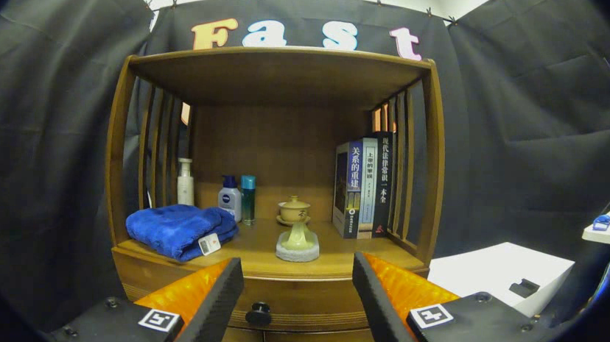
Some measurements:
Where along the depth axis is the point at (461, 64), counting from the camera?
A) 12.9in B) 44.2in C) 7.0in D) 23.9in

B

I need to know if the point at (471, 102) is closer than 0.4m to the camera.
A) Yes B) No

B

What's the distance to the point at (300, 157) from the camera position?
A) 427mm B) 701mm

B

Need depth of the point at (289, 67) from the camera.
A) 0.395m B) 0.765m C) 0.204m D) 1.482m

A

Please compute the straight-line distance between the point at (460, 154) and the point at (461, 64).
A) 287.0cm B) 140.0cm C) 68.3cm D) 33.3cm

C

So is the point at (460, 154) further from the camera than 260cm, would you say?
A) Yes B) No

B

